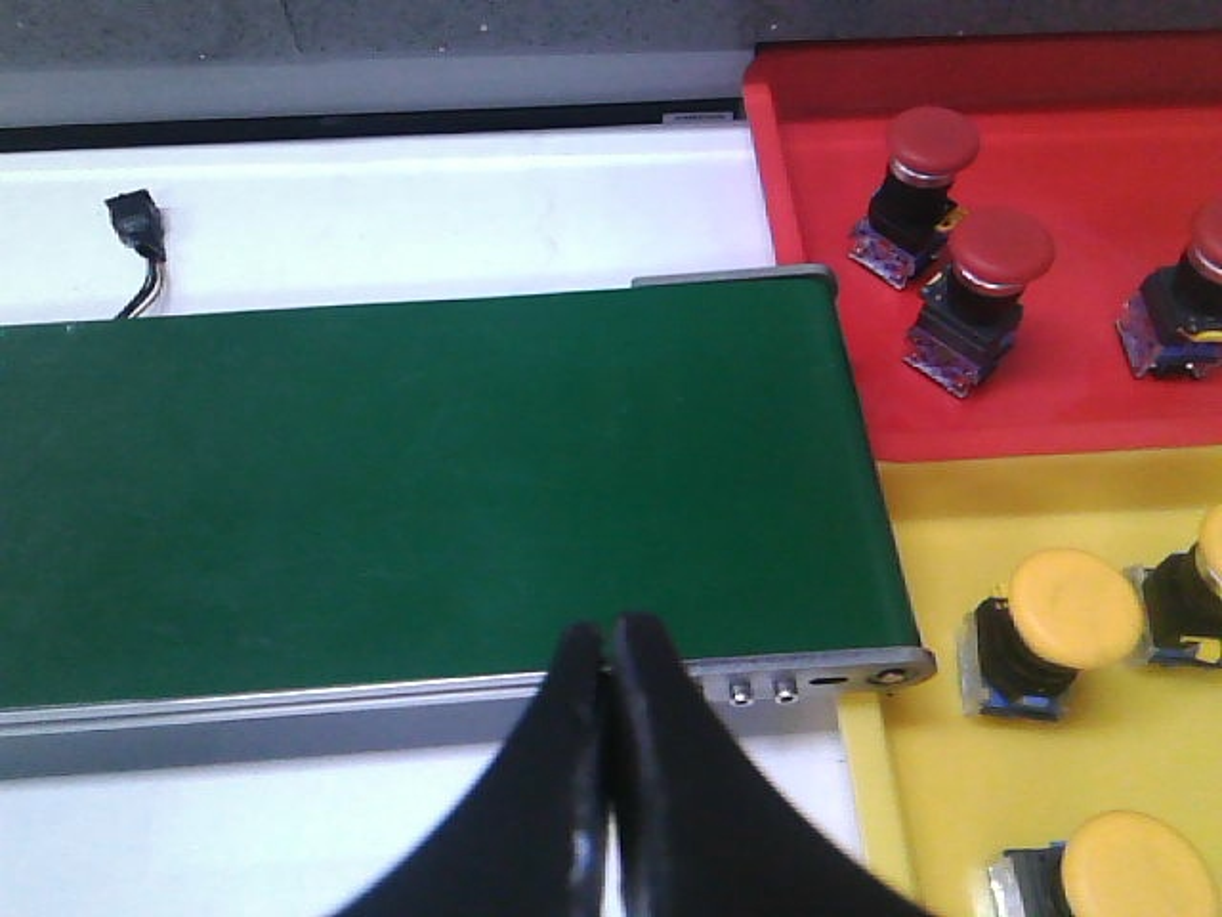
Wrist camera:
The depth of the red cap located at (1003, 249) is 35.3 centimetres.
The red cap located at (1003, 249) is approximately 3.5 centimetres in width.
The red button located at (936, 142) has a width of 3.6 centimetres.
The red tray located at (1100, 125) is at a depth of 49.8 centimetres.
